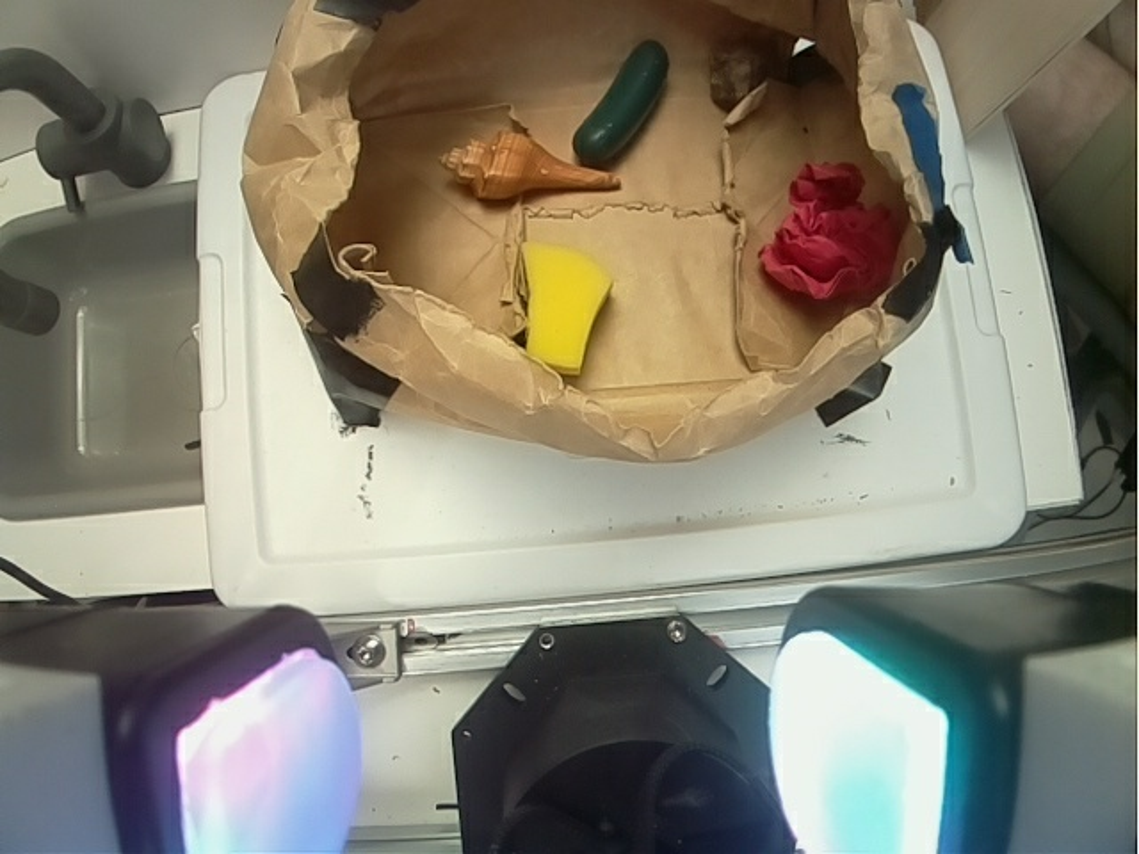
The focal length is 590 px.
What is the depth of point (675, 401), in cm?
28.2
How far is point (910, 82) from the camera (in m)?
0.187
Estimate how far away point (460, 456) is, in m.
0.288
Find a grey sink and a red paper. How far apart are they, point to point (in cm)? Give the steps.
Grey sink: pixel (89, 358), depth ≈ 37.6 cm
Red paper: pixel (832, 244), depth ≈ 24.7 cm
Offset across the image ≈ 43.0 cm
Depth offset = 37.6 − 24.7 = 12.9 cm
Distance = √(offset across the image² + depth offset²) = √(43.0² + 12.9²) = 44.9 cm
